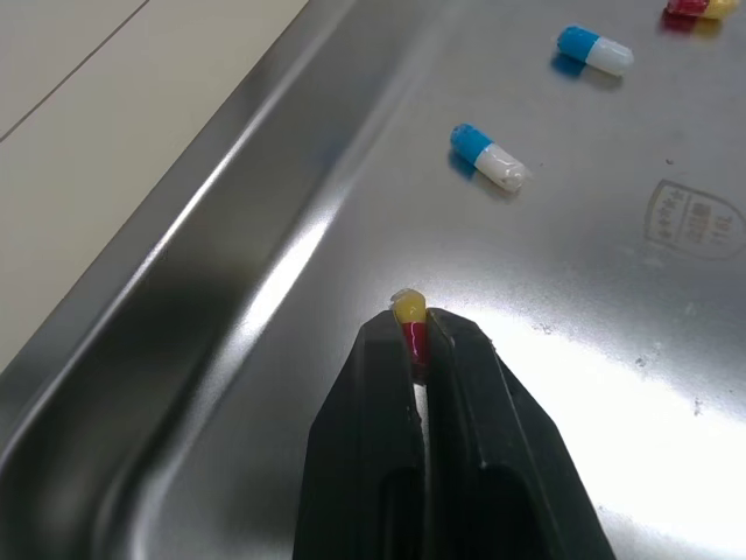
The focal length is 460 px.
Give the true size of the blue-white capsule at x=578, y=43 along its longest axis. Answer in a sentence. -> I'd guess 2.2 centimetres.
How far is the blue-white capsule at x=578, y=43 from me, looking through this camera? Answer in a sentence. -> The depth is 13.3 centimetres.
